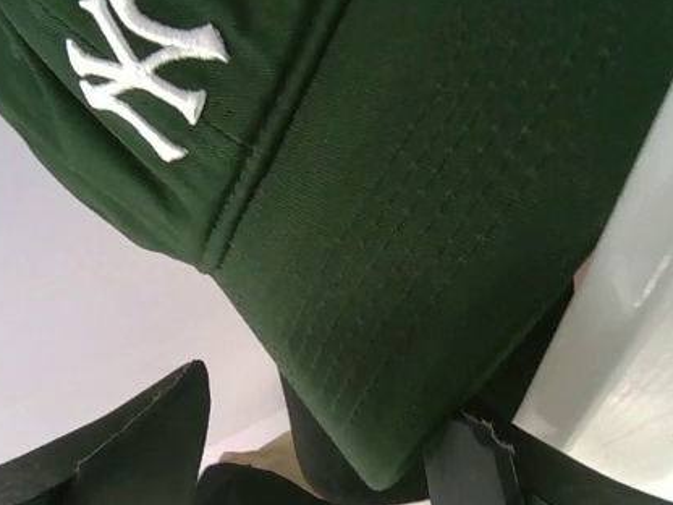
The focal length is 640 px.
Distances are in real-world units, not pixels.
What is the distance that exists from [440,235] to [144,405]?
63 millimetres

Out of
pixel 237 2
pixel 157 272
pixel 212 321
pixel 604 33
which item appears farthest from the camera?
pixel 212 321

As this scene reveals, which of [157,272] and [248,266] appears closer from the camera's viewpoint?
[248,266]

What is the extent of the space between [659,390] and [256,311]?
0.589 feet

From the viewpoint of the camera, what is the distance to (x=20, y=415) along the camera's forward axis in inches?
27.67

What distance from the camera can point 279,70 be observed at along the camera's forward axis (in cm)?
13.4

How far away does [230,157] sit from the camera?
145 mm

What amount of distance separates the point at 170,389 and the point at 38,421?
27.98 inches

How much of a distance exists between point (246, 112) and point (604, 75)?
0.072 m

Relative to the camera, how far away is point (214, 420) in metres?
1.011

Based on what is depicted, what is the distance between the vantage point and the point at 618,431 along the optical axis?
28.2 centimetres

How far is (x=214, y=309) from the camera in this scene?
2.446 ft

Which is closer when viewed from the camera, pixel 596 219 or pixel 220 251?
pixel 596 219

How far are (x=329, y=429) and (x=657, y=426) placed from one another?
6.95 inches

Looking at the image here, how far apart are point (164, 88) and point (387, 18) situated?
54 millimetres

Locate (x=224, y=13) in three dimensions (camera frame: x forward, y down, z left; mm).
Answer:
(135, -49, 23)

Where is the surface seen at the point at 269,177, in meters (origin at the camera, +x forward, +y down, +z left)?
(0.144, -0.017, 0.015)

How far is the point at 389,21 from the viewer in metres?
0.121

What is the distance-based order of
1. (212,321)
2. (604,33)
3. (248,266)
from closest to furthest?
(604,33) < (248,266) < (212,321)

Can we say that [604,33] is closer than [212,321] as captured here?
Yes

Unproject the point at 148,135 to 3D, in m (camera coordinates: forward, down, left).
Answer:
(0.151, -0.027, 0.044)

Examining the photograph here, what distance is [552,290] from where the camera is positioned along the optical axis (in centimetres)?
11.2

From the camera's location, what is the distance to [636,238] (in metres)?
0.102
